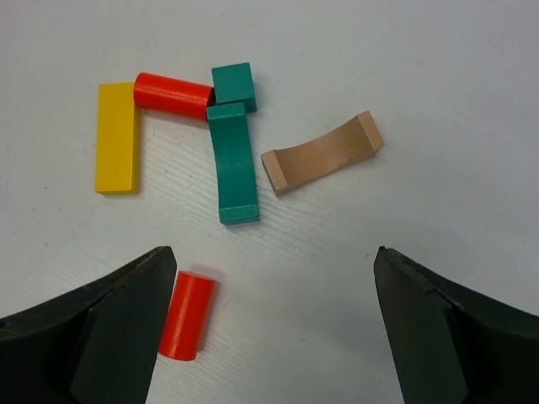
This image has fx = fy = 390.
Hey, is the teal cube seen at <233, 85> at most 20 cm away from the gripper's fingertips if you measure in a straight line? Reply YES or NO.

YES

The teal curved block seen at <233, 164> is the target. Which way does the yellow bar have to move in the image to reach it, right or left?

right

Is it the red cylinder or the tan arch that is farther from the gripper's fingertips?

the red cylinder

